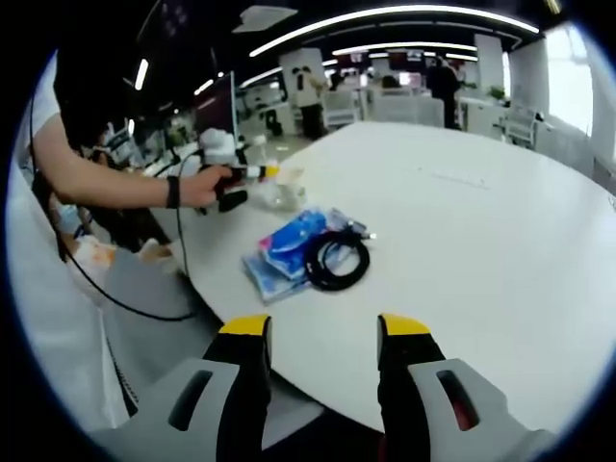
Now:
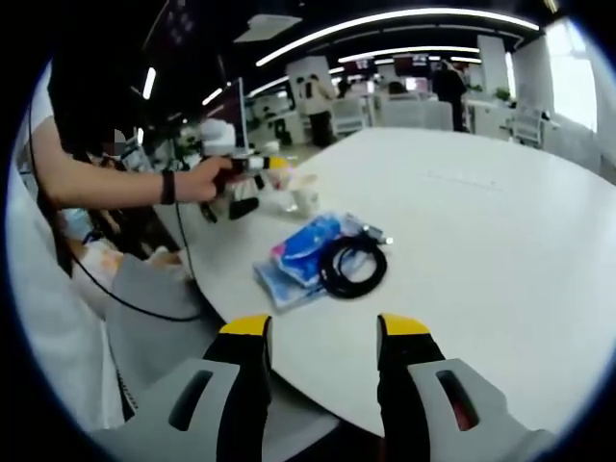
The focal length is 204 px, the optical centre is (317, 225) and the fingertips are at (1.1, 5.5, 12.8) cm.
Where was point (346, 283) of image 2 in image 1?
[329, 276]
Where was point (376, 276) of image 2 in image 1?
[360, 270]
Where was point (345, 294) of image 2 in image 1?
[328, 286]
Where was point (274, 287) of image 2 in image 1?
[261, 279]
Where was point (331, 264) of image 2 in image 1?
[316, 258]
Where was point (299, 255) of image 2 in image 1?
[286, 249]
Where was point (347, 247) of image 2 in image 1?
[332, 242]
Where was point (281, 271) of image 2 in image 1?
[268, 264]
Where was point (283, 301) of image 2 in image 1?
[269, 293]
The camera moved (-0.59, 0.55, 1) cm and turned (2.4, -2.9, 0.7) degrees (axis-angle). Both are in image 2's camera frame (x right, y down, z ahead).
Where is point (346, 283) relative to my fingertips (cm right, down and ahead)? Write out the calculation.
Match in image 1: (329, 276)
Lens distortion: small
With the camera's turn undone = (329, 276) rotated by (-2.4, 2.9, -0.7) degrees = (340, 285)
Disparity in x = 340 − 346 = -6 px, too small to triangulate
Depth by eye ≈ 28.5 cm
Right of the camera ≈ 4.1 cm
Down from the camera ≈ 8.4 cm
From the fingertips = (right, down, depth) − fingertips = (4.1, 8.4, 28.5) − (1.1, 5.5, 12.8) = (3.0, 2.9, 15.7) cm
Is that point where the fingertips would close? no
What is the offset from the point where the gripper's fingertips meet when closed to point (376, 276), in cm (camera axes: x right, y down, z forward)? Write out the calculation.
Match in image 1: (360, 270)
Lens distortion: small
With the camera's turn undone = (360, 270) rotated by (-2.4, 2.9, -0.7) degrees = (372, 279)
Disparity in x = 372 − 376 = -4 px, too small to triangulate
Depth by eye ≈ 28.0 cm
Right of the camera ≈ 8.5 cm
Down from the camera ≈ 7.4 cm
From the fingertips = (right, down, depth) − fingertips = (8.5, 7.4, 28.0) − (1.1, 5.5, 12.8) = (7.4, 1.9, 15.2) cm
Is that point where the fingertips would close? no
